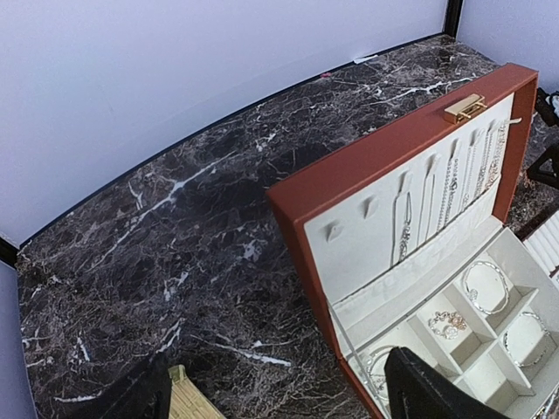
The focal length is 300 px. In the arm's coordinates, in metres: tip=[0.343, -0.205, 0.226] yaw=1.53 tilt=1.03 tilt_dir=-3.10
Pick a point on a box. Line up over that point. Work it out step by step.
Box: at (367, 167)
Spot straight below the gripper: (306, 383)
Offset right in the picture ≈ 0.042 m
Offset up in the picture ≈ 0.079 m
Picture right, in the arm's axes = (cos(yaw), sin(yaw)) = (cos(1.53), sin(1.53)) = (0.041, 0.999)
Picture up, in the arm's axes = (-sin(yaw), cos(yaw)) = (-0.999, 0.041)
Move = offset right × picture right + offset up × picture up = 0.042 × (0.041, 0.999) + 0.079 × (-0.999, 0.041) = (-0.077, 0.045) m
Target = tip + move = (0.343, -0.205) + (-0.077, 0.045) = (0.266, -0.160) m
Length of the move = √((-0.077)² + 0.045²) = 0.089 m
Lined up before moving (within 0.02 m)? 0.089 ≥ 0.02, so no
